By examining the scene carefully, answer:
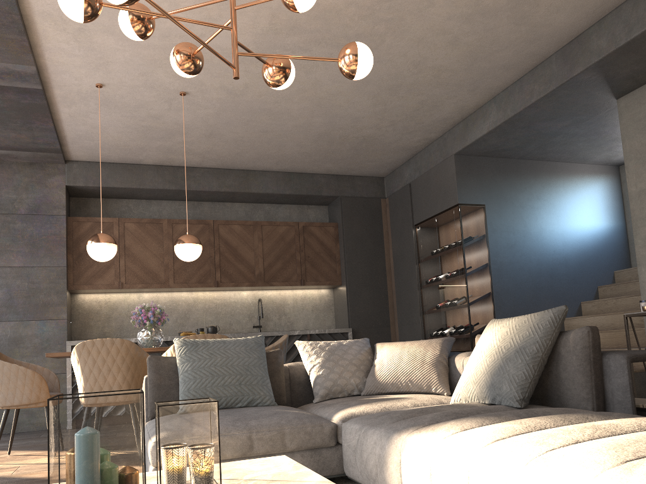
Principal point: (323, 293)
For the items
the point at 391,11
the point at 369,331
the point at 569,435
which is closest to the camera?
the point at 569,435

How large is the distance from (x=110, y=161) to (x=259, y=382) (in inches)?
182

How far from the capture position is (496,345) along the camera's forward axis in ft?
8.13

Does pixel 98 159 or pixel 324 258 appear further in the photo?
pixel 324 258

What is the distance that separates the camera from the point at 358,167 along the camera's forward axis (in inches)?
289

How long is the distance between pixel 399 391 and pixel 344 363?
373 millimetres

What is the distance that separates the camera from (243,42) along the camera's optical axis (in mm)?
4281

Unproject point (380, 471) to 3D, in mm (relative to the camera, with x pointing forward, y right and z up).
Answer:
(2138, 221, -686)

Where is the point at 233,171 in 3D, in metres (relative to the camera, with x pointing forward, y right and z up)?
(7.10, -1.15, 1.55)

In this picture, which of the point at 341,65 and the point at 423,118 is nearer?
the point at 341,65

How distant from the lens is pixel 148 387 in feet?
10.1

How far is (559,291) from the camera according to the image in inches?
253

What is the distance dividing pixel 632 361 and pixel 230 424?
1682 mm

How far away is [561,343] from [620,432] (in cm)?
81

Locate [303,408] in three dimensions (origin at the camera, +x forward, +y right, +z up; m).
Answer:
(3.23, -0.11, -0.67)

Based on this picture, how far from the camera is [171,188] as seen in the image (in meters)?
6.82

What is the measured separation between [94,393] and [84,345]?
255cm

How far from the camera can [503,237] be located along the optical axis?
627 cm

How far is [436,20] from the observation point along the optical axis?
4.15m

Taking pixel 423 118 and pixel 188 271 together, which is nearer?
pixel 423 118

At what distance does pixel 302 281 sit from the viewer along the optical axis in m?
7.36

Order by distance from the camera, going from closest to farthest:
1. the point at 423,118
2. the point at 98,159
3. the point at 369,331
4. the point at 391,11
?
the point at 391,11 → the point at 423,118 → the point at 98,159 → the point at 369,331

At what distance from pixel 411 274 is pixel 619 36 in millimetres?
3607
